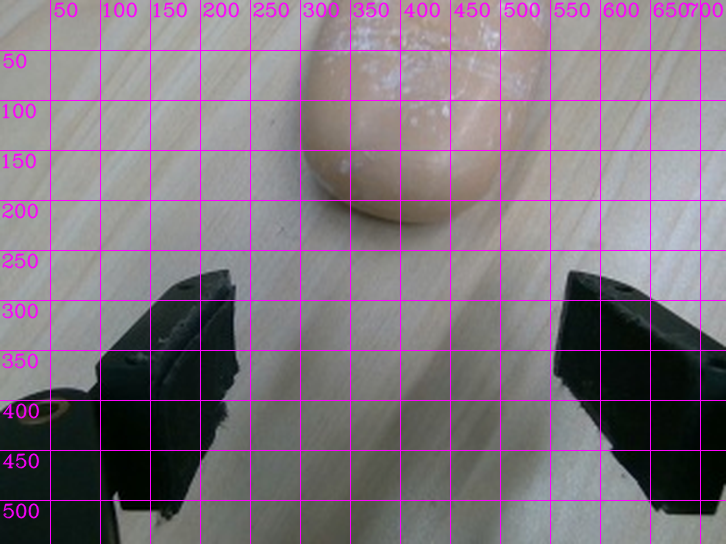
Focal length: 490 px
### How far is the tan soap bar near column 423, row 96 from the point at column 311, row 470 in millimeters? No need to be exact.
95

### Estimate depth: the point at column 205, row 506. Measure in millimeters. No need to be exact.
122

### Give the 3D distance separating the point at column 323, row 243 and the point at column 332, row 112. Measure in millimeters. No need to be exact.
36

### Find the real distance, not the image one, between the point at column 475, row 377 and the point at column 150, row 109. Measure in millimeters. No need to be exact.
121

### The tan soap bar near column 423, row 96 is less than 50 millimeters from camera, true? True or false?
false

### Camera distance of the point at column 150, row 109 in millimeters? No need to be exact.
146

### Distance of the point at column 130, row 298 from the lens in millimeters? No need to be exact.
134

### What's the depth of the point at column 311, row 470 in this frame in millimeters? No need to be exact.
124

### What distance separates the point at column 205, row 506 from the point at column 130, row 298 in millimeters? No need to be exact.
58

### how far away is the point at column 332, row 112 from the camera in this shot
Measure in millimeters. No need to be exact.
118

